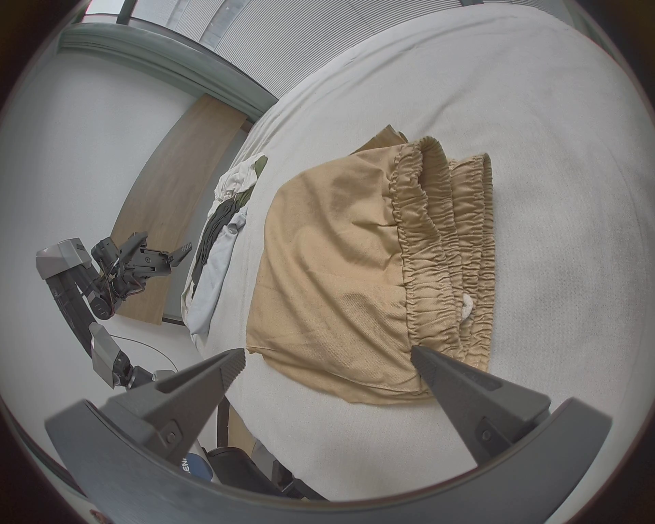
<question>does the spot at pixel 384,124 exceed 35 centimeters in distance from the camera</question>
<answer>no</answer>
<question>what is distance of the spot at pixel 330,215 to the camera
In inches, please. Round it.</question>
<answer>6 inches</answer>
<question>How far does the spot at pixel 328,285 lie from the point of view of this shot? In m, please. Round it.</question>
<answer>0.13 meters</answer>
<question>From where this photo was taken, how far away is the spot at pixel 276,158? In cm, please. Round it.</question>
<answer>43 centimeters</answer>
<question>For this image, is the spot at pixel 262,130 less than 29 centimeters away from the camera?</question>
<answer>no</answer>
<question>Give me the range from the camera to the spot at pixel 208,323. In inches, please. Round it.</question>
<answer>16 inches</answer>
